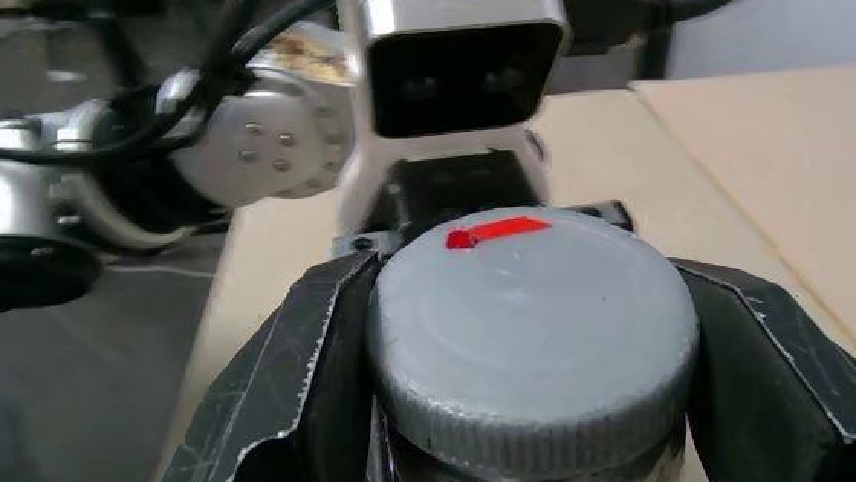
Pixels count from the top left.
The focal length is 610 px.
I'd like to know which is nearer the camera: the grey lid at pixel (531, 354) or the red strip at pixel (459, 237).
the grey lid

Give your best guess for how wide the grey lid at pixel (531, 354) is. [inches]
1.7 inches

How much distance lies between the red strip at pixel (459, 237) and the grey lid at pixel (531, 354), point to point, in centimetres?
2.7 centimetres

